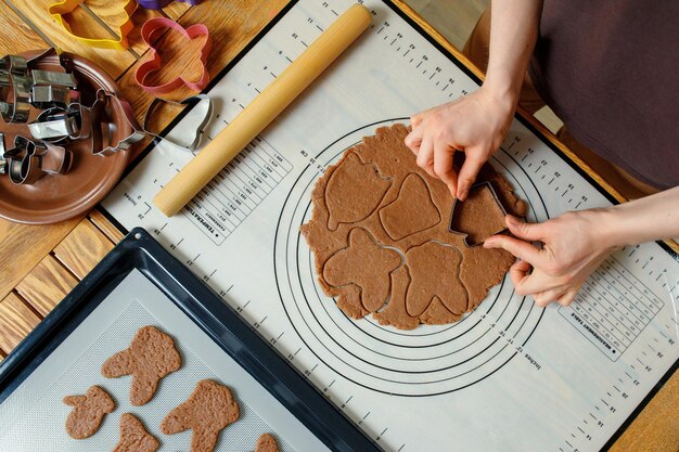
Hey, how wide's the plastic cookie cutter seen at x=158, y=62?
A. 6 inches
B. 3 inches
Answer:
B
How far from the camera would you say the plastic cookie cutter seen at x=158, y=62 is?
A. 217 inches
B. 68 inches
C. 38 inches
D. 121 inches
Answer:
C
